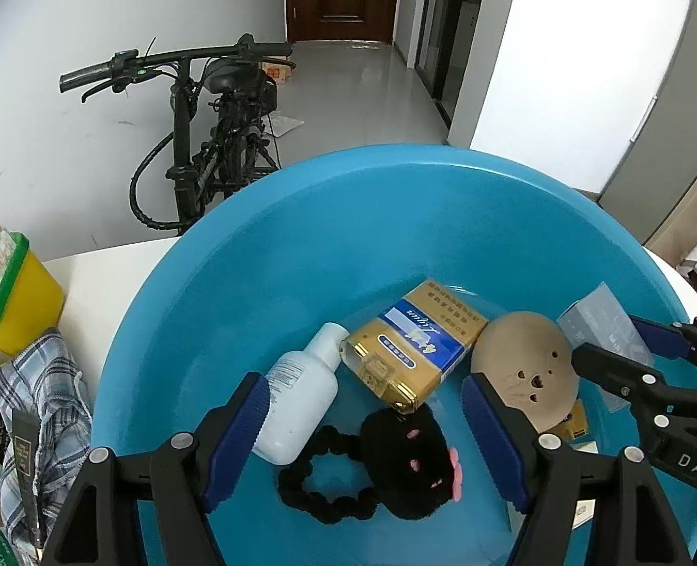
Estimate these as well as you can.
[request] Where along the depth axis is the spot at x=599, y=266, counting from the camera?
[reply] 17.2cm
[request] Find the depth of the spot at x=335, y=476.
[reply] 16.1cm
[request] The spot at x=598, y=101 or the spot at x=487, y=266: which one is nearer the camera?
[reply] The spot at x=487, y=266
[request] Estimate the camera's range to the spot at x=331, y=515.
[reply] 14.3cm
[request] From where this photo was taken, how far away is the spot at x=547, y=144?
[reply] 123.1cm
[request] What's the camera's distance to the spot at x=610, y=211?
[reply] 135.3cm
